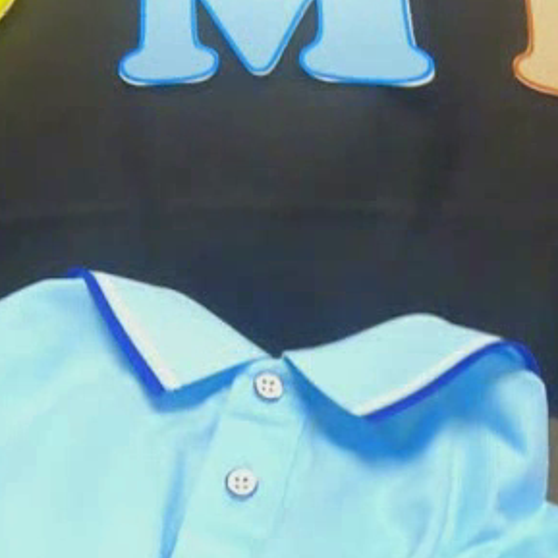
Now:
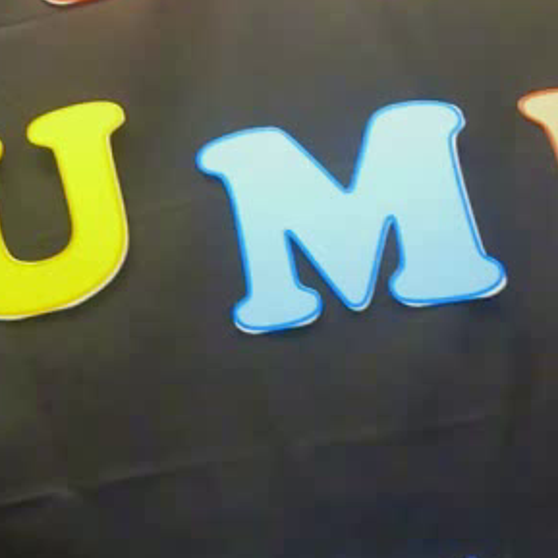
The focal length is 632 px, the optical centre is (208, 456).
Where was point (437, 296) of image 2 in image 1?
[352, 75]
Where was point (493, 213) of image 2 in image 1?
[434, 14]
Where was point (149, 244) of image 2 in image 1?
out of view
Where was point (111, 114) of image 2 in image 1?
out of view
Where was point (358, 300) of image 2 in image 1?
[260, 65]
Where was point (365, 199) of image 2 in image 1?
out of view
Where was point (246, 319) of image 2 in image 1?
[131, 71]
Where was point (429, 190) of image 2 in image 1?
out of view
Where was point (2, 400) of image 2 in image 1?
out of view
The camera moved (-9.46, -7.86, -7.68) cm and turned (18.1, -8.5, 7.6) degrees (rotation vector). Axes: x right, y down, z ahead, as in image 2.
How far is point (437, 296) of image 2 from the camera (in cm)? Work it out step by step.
In image 1: (352, 75)
Lens distortion: too large to triangulate
Depth ≈ 78.0 cm
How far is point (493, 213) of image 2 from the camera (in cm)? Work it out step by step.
In image 1: (434, 14)
Lens distortion: too large to triangulate
Depth ≈ 73.0 cm
